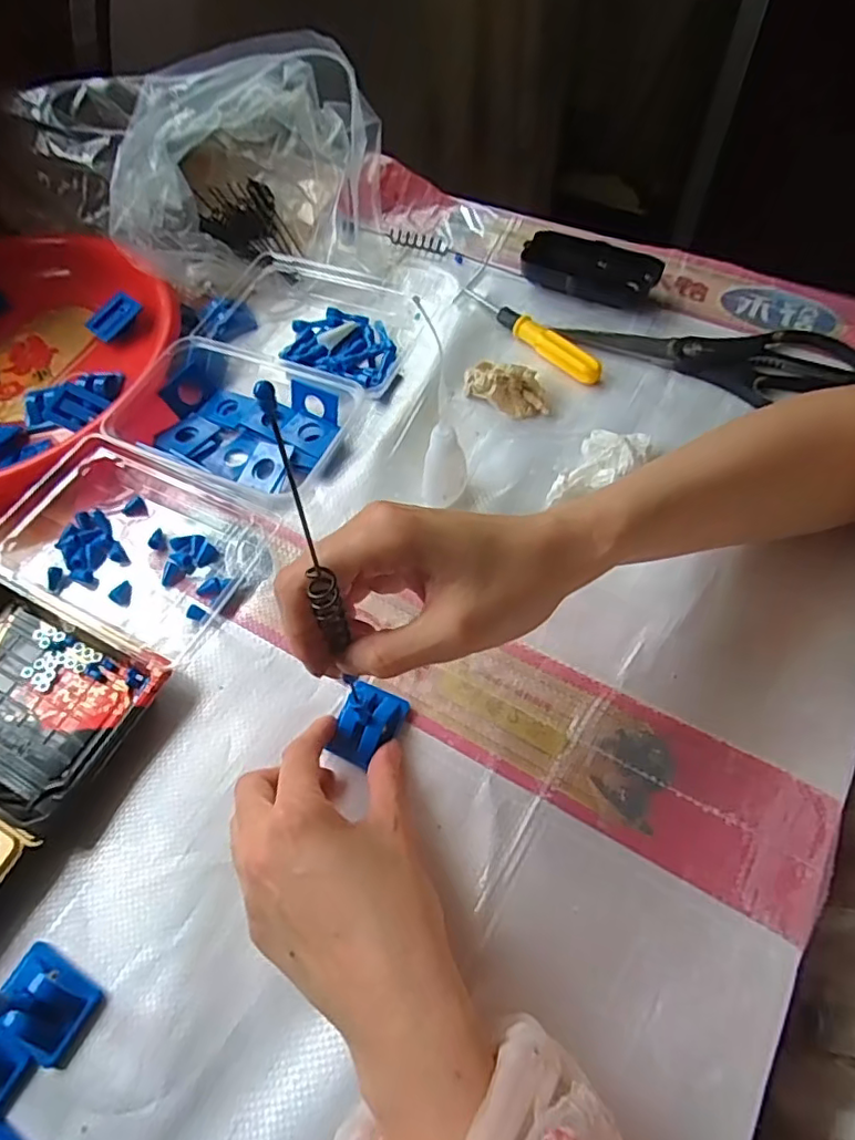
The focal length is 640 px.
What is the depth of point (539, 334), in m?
0.492
